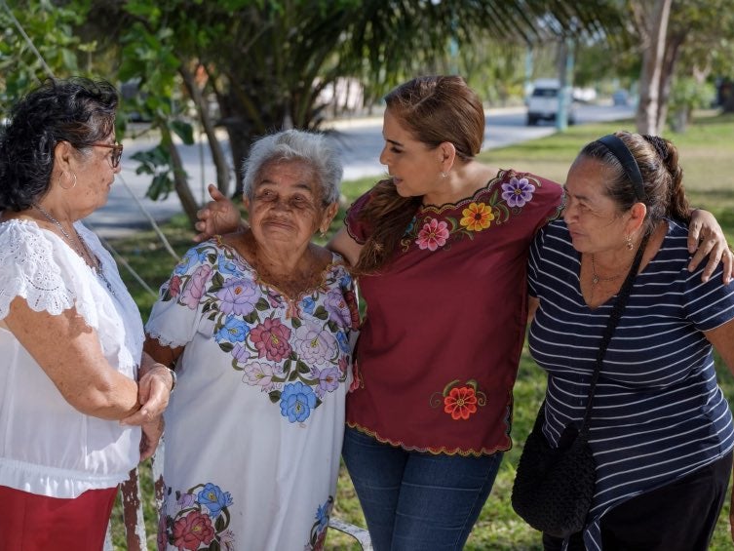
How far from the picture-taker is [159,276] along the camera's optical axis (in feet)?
30.6

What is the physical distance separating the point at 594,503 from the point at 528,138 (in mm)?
32231

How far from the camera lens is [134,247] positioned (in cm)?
1117

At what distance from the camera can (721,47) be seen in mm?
27487

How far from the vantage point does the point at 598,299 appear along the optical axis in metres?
2.61

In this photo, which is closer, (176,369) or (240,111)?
(176,369)

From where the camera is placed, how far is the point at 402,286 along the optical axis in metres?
2.86

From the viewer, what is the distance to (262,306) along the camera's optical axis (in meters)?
2.82

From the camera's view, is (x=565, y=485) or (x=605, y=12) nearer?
(x=565, y=485)

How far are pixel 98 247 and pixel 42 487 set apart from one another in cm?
66

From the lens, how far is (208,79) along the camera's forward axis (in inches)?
355

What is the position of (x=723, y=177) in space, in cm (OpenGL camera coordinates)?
(691, 189, -1984)

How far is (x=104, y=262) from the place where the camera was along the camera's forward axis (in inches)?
103

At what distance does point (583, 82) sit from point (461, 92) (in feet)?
124

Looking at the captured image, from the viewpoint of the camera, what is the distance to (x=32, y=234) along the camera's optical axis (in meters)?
2.25

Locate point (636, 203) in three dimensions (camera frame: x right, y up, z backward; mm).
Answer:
(663, 178, -2523)

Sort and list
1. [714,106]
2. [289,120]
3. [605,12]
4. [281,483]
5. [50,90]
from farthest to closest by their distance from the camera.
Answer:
[714,106] > [289,120] > [605,12] > [281,483] > [50,90]

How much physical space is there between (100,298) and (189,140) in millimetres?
2824

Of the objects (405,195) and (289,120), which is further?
(289,120)

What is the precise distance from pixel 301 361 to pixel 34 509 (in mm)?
826

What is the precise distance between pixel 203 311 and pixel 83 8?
129 inches

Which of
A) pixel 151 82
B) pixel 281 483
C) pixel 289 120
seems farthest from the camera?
pixel 289 120

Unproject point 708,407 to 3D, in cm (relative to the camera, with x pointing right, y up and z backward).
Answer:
(87, -34, -261)
